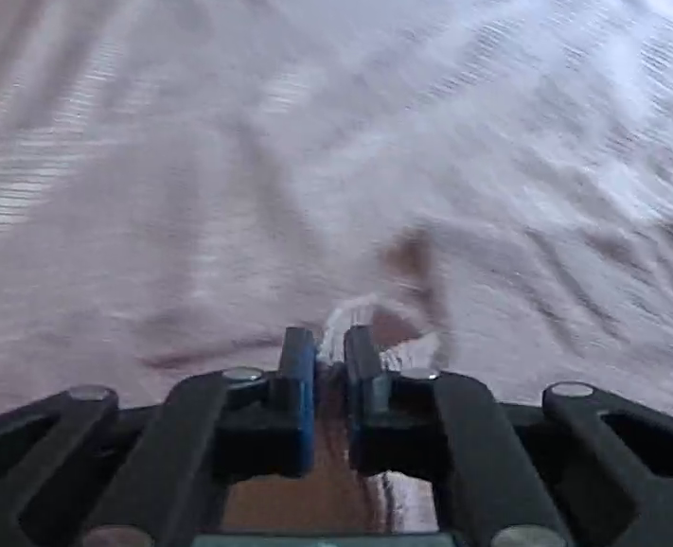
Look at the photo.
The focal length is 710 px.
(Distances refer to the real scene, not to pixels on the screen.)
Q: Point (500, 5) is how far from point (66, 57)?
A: Approximately 17.3 inches.
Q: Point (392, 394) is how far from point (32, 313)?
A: Approximately 10.8 inches.
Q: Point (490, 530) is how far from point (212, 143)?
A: Approximately 16.2 inches.
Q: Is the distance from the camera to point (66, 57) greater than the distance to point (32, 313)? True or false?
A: true
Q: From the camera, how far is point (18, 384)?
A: Approximately 11.0 inches.
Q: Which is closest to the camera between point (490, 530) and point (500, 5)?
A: Closer: point (490, 530)
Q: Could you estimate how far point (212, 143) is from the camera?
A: I'd say 17.8 inches.
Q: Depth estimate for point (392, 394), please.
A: Somewhere near 4.4 inches.
